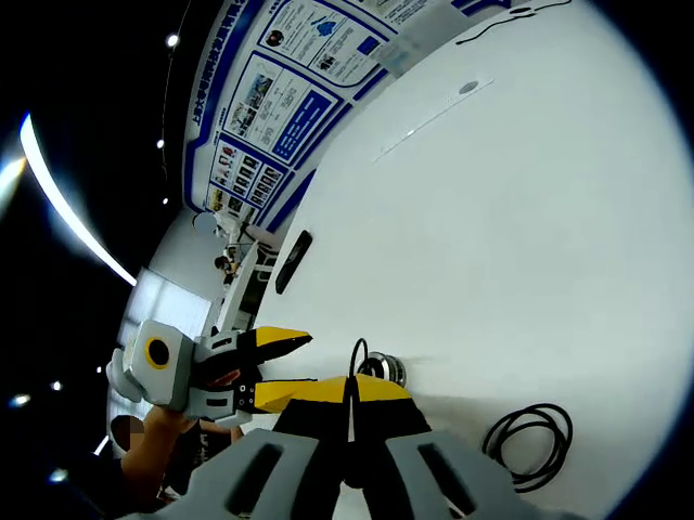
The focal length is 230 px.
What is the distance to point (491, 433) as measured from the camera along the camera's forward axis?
8.2 cm

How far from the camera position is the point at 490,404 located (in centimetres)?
9.4

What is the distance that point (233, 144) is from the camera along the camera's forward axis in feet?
7.166

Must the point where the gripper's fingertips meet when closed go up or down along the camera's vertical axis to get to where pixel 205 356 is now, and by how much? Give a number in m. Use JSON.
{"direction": "down", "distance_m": 0.021}

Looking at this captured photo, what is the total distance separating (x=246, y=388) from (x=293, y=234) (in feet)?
1.914

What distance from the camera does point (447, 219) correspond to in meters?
0.192

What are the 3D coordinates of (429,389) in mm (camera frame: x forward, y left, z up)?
(133, -53, -81)

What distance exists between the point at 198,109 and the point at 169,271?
106.82 inches

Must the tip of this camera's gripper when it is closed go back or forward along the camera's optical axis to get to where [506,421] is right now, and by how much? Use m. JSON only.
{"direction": "back", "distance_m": 0.045}

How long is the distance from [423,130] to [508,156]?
19.7 cm

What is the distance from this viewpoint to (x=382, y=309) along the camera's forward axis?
21.4 cm

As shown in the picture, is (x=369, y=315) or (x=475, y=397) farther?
(x=369, y=315)

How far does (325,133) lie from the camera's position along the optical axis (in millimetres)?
2014

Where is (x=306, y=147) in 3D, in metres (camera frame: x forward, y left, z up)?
(2.188, 0.485, 1.296)

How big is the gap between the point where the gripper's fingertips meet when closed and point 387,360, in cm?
4.0

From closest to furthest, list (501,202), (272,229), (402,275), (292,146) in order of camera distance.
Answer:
(501,202), (402,275), (292,146), (272,229)

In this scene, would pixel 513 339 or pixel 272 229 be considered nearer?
pixel 513 339

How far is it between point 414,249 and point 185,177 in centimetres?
392.4

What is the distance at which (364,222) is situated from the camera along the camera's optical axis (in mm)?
327

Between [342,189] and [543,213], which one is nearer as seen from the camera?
[543,213]

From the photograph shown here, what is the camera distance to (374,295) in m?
0.233

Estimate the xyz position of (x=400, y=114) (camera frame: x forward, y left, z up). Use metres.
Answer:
(0.428, -0.112, 0.351)

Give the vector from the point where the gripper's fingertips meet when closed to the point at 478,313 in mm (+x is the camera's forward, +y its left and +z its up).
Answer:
(5, -78, 32)

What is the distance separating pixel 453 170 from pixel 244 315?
3131 mm

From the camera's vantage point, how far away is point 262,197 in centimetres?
294.9

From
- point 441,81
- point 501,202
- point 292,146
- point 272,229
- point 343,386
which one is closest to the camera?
point 343,386

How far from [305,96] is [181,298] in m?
3.519
